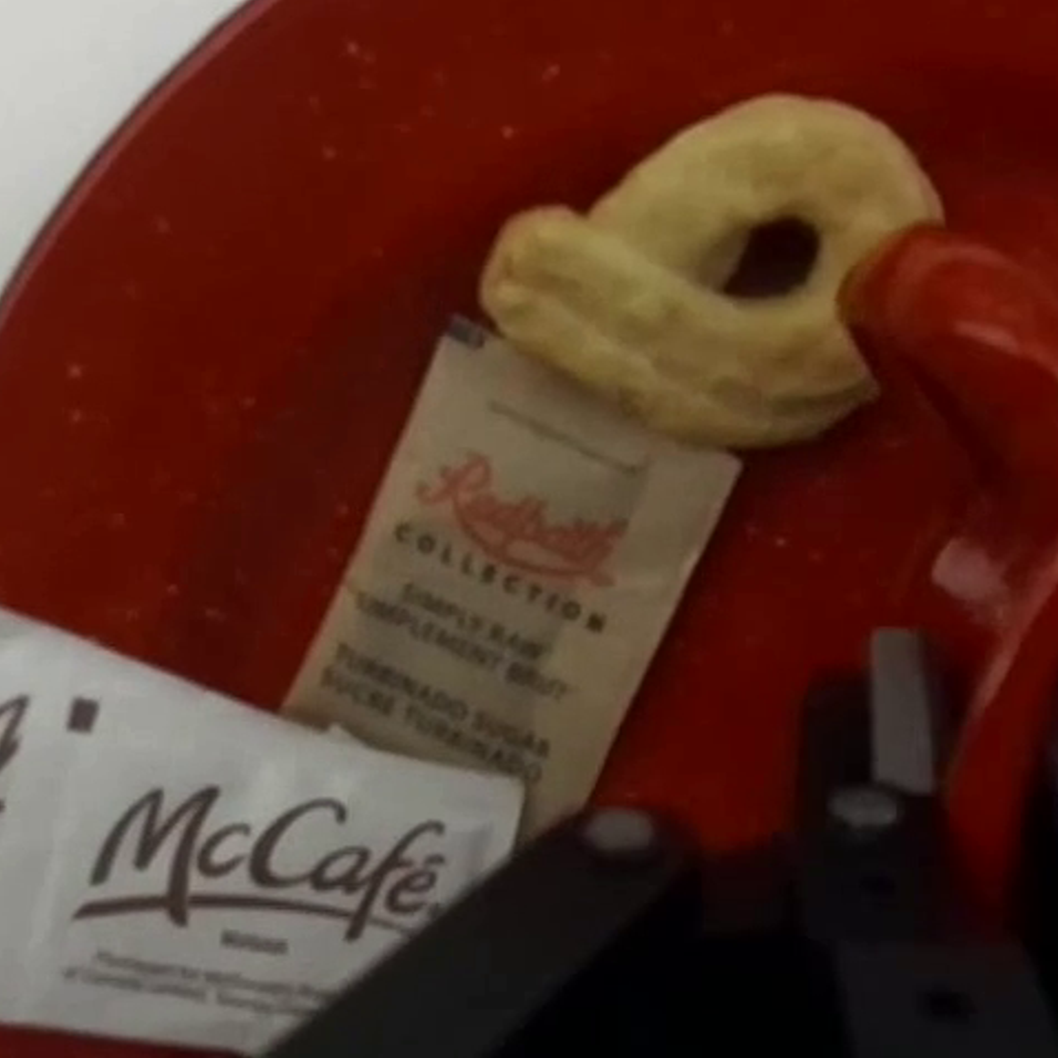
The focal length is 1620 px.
Width across the brown packet, please. Measure in inches. Reply in plain English.
Answer:
The physical width of the brown packet comes out to 1.6 inches.
Estimate how far from the lens the brown packet is. Measure in inches. Reply in plain English.
Answer:
Looking through the camera, the brown packet is about 8.4 inches away.
